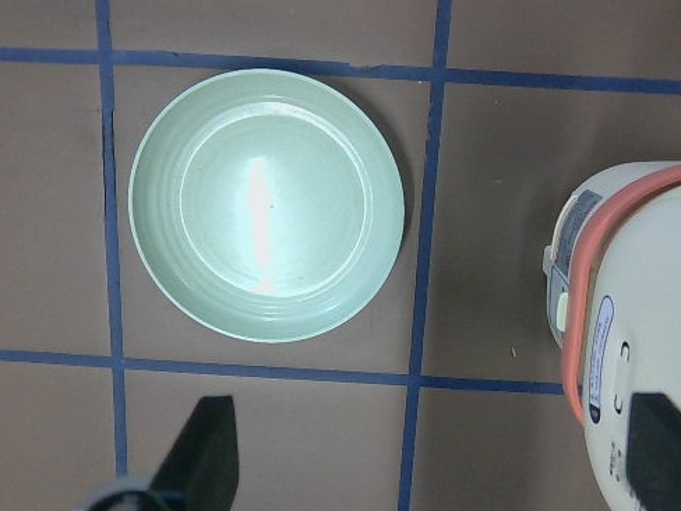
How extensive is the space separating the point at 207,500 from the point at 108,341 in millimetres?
439

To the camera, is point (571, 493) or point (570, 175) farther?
point (571, 493)

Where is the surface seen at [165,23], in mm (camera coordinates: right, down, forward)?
(-128, -170, 480)

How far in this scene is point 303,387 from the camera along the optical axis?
52.3cm

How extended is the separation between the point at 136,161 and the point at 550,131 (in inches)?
12.10

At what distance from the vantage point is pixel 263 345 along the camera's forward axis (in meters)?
0.519

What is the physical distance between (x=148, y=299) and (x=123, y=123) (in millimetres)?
137

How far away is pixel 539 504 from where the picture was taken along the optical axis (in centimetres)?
52.5

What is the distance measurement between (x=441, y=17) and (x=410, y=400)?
0.294m

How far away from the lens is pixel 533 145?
0.475 meters

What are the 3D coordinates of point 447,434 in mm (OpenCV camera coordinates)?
(87, 146, 520)

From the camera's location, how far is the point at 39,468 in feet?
1.816

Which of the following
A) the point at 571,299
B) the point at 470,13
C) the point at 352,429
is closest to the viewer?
the point at 571,299

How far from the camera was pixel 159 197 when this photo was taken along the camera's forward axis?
1.628ft

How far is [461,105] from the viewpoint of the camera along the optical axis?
18.66 inches

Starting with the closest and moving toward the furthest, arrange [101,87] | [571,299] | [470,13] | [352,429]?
[571,299] < [470,13] < [101,87] < [352,429]

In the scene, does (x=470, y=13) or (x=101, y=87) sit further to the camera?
(x=101, y=87)

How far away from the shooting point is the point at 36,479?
1.822 feet

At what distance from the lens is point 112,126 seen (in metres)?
0.497

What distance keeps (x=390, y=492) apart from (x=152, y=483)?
455 millimetres

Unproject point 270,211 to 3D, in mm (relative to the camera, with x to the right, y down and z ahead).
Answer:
(-53, -33, 495)

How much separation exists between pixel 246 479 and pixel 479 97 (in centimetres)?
35.9

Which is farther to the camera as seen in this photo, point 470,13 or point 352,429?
point 352,429
